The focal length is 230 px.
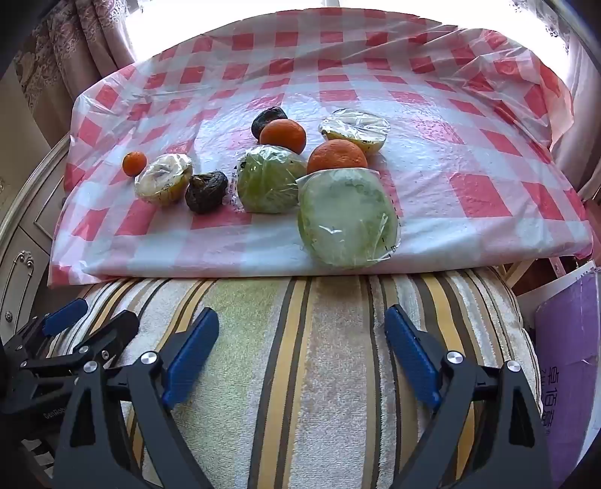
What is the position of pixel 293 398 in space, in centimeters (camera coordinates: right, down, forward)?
(-0.3, 6.2, 8.2)

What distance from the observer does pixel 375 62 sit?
15.15 inches

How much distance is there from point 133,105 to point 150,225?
1.477ft

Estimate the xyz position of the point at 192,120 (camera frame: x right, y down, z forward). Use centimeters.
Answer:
(-18.6, -21.8, 31.8)

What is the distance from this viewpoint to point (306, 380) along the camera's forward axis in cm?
8.9

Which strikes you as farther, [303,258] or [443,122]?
[443,122]

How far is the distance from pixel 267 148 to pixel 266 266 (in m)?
0.086

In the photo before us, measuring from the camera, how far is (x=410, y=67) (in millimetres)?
370

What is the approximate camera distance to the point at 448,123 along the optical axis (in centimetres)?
22.5

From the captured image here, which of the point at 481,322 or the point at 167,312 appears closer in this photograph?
the point at 481,322

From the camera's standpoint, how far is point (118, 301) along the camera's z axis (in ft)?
0.448

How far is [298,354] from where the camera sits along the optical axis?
99mm

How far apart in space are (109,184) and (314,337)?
0.379 metres

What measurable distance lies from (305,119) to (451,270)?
22.7 cm

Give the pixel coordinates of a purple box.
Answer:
[567, 376]

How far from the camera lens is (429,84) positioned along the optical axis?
32.1 centimetres

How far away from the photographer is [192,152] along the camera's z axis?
0.818 feet

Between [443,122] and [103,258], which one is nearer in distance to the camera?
[103,258]
